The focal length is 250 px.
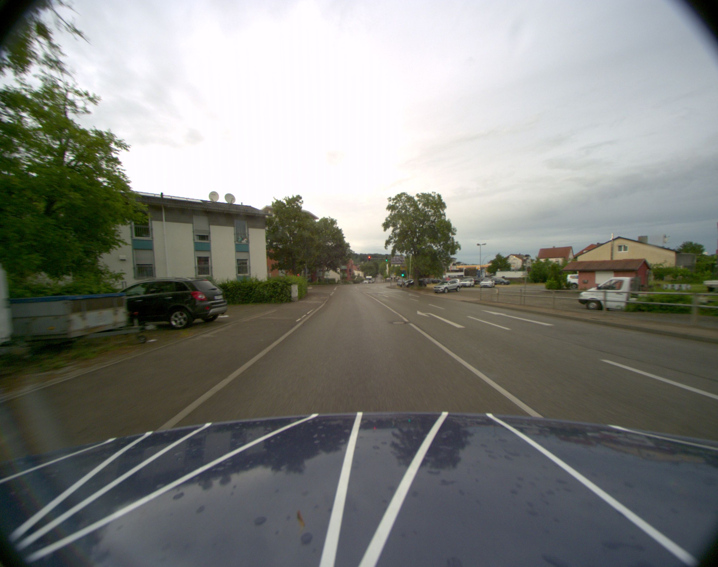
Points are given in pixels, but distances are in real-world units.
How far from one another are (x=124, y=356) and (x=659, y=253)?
65.0m

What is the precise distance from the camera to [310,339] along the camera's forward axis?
7493 millimetres

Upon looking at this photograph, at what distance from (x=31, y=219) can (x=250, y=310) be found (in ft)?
29.2

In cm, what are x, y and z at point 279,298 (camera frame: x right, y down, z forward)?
(-580, 87, 1809)

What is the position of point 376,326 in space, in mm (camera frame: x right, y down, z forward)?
(610, 1483, 9368)

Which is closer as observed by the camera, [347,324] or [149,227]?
[347,324]

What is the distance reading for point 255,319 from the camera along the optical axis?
10.9 metres

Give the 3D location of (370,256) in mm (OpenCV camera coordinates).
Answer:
(1716, -5052, 43049)

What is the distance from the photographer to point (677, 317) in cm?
1107

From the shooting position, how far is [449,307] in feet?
50.5

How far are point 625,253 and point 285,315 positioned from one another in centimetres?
5996

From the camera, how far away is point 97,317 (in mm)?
6021

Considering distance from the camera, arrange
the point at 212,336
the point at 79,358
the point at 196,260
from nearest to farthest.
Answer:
the point at 79,358 → the point at 212,336 → the point at 196,260

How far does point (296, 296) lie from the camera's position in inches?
718

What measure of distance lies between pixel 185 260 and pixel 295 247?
10871 mm

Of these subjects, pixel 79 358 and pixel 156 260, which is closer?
pixel 79 358

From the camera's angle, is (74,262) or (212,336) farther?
(74,262)

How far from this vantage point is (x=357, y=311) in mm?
13900

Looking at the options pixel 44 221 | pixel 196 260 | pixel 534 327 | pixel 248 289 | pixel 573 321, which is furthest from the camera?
pixel 196 260

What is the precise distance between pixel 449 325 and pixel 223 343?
7369 mm

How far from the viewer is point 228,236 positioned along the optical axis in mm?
21513

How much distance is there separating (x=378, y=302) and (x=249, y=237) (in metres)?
12.9

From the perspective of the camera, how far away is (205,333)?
792 cm
